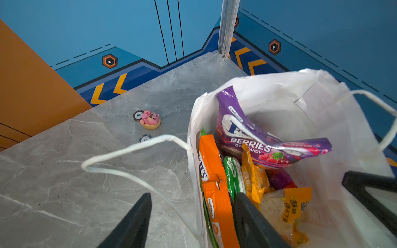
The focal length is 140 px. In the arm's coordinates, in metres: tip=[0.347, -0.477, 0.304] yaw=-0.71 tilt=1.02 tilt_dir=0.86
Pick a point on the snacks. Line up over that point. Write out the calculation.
Snacks: at (212, 172)
Spot straight below the gripper: (192, 205)
Gap right in the image ≈ 0.024 m
Gap up in the image ≈ 0.033 m
Image right, in the arm's axes = (cos(yaw), sin(yaw)) = (cos(-0.71), sin(-0.71)) = (0.758, -0.652)
Image up, in the arm's axes = (-sin(yaw), cos(yaw)) = (0.652, 0.758)
Move = gap right × image right + gap up × image up = 0.024 × (0.758, -0.652) + 0.033 × (0.652, 0.758) = (0.040, 0.009) m
Goal = tip + move = (0.347, -0.477) + (0.040, 0.009) = (0.387, -0.468) m
Distance to move = √(0.040² + 0.009²) = 0.041 m
Lined up already (within 0.02 m)? 0.041 ≥ 0.02, so no
